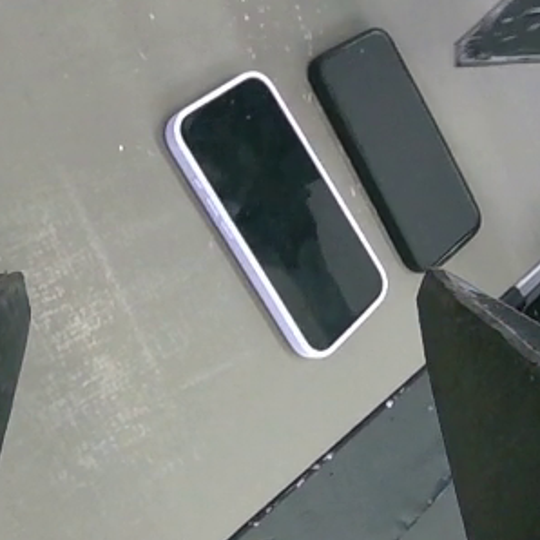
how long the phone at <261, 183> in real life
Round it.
15 centimeters.
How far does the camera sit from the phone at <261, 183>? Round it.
38 centimeters.
